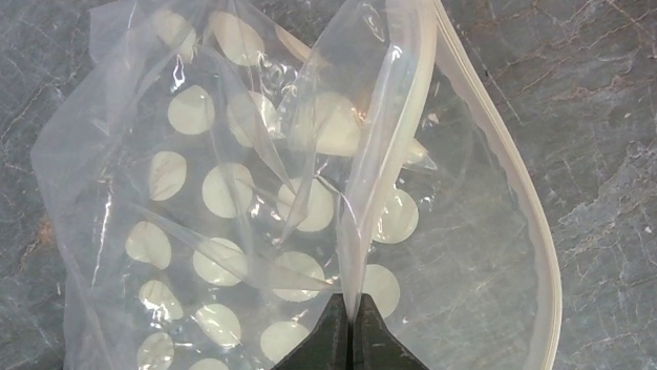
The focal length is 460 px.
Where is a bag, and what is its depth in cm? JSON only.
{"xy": [274, 172], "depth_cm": 28.5}
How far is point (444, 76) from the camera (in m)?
0.275
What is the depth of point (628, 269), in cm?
29.8
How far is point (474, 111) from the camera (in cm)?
28.5
